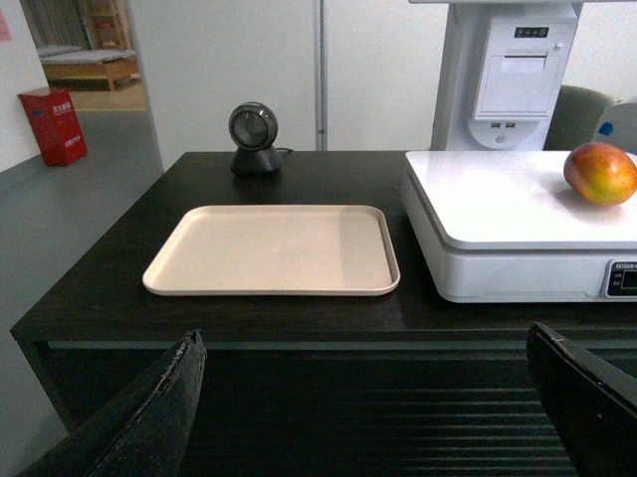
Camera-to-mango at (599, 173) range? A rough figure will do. 42 cm
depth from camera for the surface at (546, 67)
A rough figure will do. 59 cm
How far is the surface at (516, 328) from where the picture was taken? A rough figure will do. 40 cm
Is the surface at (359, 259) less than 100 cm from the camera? yes
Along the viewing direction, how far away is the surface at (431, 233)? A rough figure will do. 45 cm
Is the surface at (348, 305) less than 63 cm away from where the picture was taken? yes
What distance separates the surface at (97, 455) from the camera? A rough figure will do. 7 cm
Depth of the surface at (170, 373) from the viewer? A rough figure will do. 8 cm
